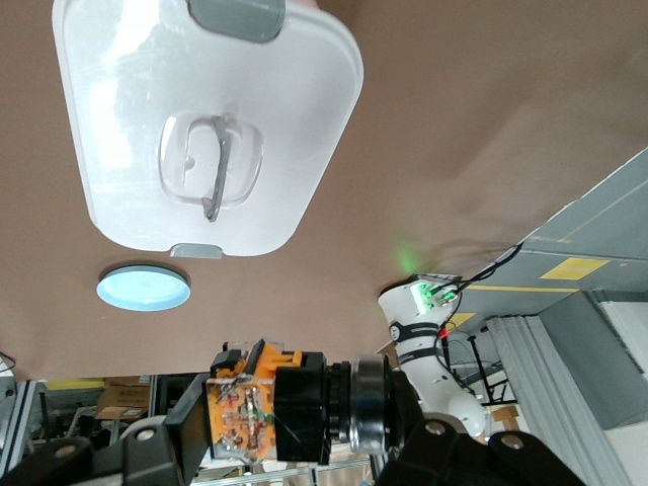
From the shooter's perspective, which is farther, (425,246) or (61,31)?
(425,246)

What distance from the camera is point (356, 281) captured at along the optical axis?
3.303ft

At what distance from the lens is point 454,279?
105.5cm

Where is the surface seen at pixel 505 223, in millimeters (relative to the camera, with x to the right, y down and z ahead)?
(404, -48, 877)

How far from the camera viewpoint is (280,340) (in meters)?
1.280

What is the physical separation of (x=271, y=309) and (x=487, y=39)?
803mm

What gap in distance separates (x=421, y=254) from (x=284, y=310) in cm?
40.5

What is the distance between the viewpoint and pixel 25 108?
469mm

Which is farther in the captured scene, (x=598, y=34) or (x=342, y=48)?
(x=598, y=34)

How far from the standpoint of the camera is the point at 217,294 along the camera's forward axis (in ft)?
3.100

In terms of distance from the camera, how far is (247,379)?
0.444 ft

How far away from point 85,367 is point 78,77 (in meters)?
1.187

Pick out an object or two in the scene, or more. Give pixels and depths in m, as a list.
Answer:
- switch [271,407]: 0.134 m
- box [203,132]: 0.358 m

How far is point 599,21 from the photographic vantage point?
49.3cm

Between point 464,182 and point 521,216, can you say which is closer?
point 464,182

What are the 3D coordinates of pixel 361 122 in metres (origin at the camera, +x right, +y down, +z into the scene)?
(0.052, -0.179, 0.571)

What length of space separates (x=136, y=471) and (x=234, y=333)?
1120mm

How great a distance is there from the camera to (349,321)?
1239 mm
